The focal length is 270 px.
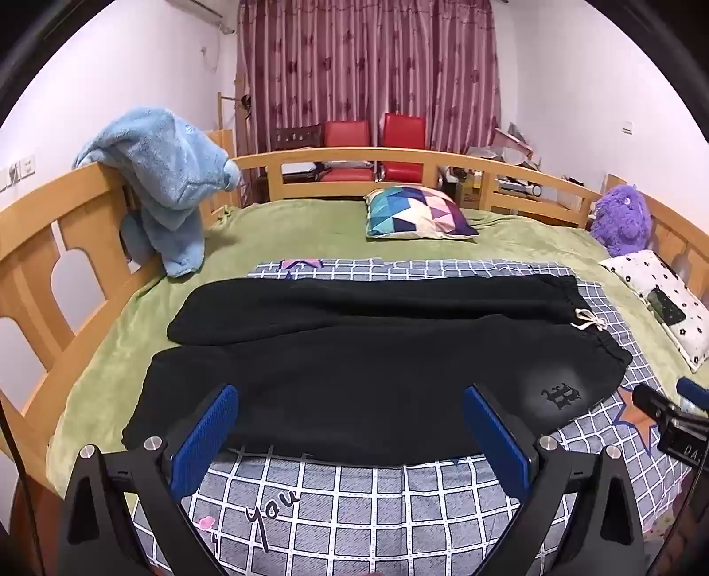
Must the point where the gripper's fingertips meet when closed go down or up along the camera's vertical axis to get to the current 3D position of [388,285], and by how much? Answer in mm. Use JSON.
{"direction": "up", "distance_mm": 83}

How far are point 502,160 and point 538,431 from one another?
203.4 cm

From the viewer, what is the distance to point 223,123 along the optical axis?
5.758 feet

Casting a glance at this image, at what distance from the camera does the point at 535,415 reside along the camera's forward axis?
316mm

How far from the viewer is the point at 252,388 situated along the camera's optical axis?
0.36 meters

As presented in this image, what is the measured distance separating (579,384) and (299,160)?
1171mm

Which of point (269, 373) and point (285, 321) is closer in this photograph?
point (269, 373)

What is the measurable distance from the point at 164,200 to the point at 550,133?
2512 mm

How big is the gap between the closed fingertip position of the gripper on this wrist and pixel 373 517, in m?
0.22

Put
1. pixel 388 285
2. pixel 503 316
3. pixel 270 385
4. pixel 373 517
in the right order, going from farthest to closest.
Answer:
1. pixel 388 285
2. pixel 503 316
3. pixel 270 385
4. pixel 373 517

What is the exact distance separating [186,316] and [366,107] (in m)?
2.23

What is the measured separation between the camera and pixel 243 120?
1.95 meters

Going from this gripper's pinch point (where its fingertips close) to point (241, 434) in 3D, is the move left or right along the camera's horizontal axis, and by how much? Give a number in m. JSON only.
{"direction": "left", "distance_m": 0.137}

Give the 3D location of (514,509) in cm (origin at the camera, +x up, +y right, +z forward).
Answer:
(-24.2, 19.8, 21.6)

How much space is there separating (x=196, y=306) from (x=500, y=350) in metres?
0.59

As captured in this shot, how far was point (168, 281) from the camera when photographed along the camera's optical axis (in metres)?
0.64

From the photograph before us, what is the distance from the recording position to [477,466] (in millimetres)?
275

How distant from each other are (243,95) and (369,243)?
2244 millimetres

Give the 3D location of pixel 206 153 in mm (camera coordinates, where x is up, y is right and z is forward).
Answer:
(427, -396, 589)

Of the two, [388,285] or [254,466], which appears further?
[388,285]

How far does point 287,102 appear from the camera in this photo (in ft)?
6.00

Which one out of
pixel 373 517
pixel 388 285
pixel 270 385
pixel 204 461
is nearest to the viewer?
pixel 204 461

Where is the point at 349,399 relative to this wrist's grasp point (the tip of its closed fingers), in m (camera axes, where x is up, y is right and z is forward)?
(-0.087, 0.000, 0.223)

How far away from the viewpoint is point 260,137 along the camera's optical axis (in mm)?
2015

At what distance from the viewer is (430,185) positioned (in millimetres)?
1043

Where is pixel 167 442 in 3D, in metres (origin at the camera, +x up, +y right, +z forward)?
(-0.043, -0.059, 0.066)

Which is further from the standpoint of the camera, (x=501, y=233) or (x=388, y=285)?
(x=501, y=233)
